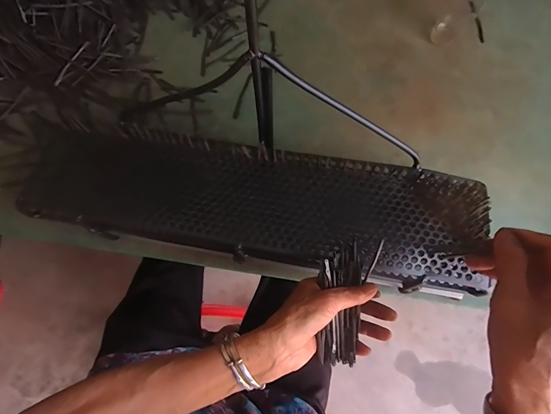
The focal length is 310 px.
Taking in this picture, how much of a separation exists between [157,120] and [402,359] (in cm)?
102.4

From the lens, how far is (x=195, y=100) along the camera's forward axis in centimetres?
55.2

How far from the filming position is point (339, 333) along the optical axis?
334mm

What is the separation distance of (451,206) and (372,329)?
0.174m

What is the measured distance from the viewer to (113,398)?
28.6 cm

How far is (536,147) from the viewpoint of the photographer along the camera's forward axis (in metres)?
0.535

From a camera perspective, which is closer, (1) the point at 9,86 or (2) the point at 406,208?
(2) the point at 406,208

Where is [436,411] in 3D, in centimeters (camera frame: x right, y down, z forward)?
(48.2, 61.2, 92.4)

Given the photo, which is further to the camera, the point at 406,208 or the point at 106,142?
the point at 106,142

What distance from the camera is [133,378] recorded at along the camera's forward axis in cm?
29.4

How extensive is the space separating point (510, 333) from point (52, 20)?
0.783 m

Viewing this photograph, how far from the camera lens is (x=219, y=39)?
0.551m

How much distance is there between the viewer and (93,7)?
0.535 metres

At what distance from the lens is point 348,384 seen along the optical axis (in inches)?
40.81

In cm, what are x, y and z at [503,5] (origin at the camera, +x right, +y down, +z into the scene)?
(45.9, -40.5, 62.1)

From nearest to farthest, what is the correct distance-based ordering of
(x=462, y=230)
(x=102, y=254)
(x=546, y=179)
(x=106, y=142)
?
(x=462, y=230)
(x=106, y=142)
(x=546, y=179)
(x=102, y=254)

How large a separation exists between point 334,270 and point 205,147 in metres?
0.236

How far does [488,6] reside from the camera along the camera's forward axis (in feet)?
1.994

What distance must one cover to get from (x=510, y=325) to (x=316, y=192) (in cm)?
23.6

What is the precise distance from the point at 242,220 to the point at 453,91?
0.434 meters

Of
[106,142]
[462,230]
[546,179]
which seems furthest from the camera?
[546,179]

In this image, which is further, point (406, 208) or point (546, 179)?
point (546, 179)

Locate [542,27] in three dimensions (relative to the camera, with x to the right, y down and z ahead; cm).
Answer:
(51.6, -34.6, 59.6)
